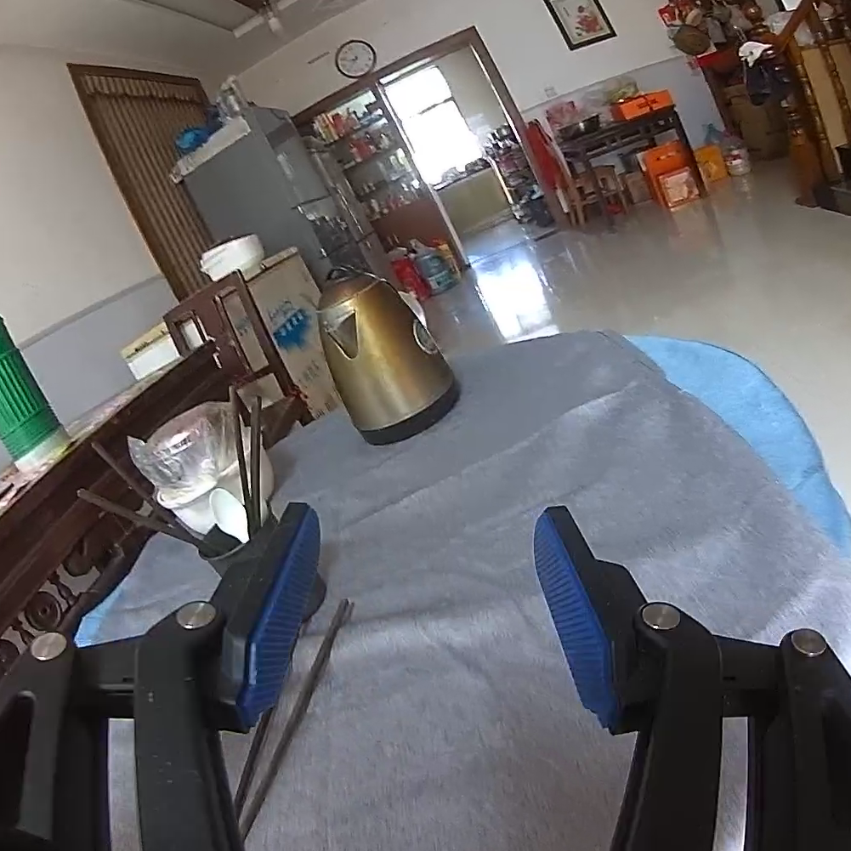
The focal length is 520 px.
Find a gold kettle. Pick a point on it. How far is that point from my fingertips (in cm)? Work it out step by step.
Where the fingertips would meet: pixel (424, 520), depth ~ 12.9 cm
Gold kettle: pixel (391, 373), depth ~ 66.7 cm
Forward = object depth - fingertip depth = 66.7 - 12.9 = 53.8 cm
Right of the fingertips ~ -3.8 cm
Down from the fingertips ~ -4.1 cm
Straight-line distance = sqrt(forward**2 + right**2 + down**2) = sqrt(53.8**2 + (-3.8)**2 + (-4.1)**2) = 54.1 cm
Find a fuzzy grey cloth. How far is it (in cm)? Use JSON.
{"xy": [447, 750], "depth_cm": 26.0}
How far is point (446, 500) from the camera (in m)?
0.514
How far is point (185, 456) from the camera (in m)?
0.632
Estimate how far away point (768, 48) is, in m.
1.901
